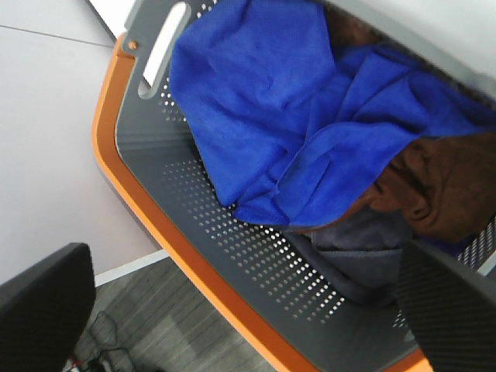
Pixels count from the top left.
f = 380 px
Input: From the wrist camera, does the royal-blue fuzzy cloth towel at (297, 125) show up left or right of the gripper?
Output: right
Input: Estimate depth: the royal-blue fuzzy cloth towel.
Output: 42.1 centimeters
